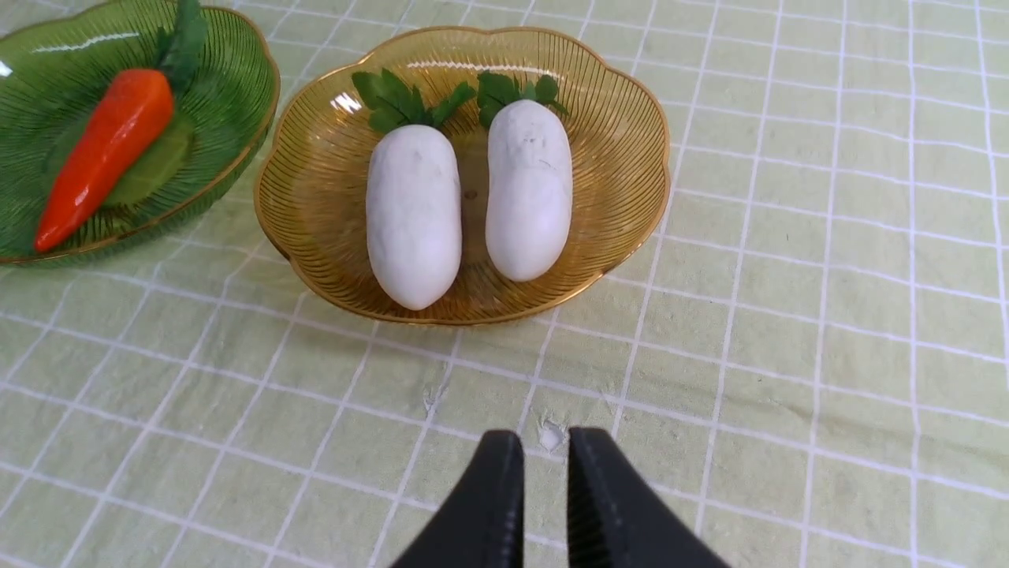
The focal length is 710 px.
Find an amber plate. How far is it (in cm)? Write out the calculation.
Position in the image: (313, 176)
Edges: (260, 175), (670, 175)
Size in pixels = 670 - 260 = 410 px
Real size ≈ 24.4 cm
Depth = focal length · real size / size in pixels = 710 · 24.4 / 410 = 42.3 cm
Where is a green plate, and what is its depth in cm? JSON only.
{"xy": [65, 56], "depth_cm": 52.7}
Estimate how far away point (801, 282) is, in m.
0.414
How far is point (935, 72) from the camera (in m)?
0.509
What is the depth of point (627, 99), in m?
0.463
